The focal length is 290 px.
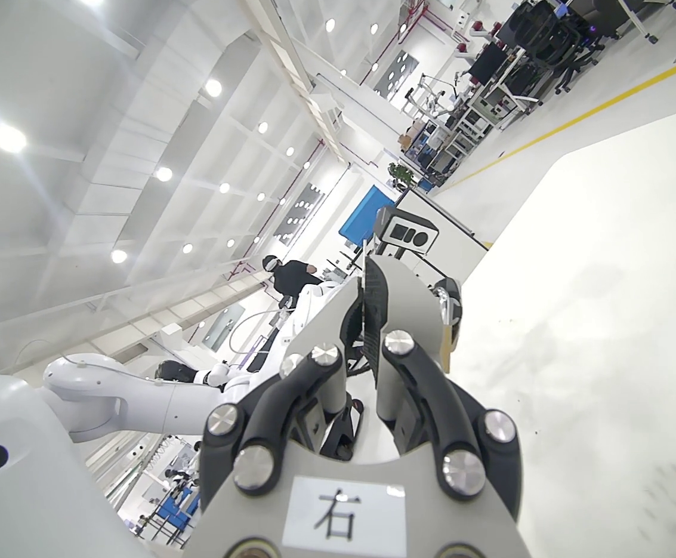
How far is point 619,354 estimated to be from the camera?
22.4 centimetres

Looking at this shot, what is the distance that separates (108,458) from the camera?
4.190 meters

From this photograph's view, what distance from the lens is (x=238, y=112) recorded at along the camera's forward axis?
4147 millimetres

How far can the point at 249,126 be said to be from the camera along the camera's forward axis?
448.7 cm

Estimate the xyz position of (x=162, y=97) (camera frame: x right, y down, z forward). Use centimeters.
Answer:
(-188.1, -195.2, 292.9)

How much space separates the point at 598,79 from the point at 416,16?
504.3 cm

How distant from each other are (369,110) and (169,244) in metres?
4.158

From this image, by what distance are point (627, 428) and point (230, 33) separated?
14.069ft

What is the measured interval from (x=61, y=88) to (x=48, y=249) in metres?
1.769

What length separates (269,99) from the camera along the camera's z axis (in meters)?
4.459

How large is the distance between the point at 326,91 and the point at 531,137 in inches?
139.22

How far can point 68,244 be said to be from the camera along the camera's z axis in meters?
3.190

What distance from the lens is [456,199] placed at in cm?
473.0

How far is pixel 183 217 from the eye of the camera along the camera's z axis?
14.897 ft

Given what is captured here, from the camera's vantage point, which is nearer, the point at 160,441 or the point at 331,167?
the point at 160,441

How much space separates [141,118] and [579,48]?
5.077 m

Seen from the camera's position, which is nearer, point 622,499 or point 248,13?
point 622,499

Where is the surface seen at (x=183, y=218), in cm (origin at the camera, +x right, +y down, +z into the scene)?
(-245.8, -98.9, 454.1)

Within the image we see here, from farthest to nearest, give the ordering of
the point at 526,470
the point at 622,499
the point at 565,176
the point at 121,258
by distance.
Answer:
the point at 121,258 → the point at 565,176 → the point at 526,470 → the point at 622,499

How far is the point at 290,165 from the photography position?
606.7 cm

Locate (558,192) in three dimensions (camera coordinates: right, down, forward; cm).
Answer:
(38.9, -15.3, 46.9)

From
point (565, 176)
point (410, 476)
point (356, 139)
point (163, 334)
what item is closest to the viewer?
point (410, 476)

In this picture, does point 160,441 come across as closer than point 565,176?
No
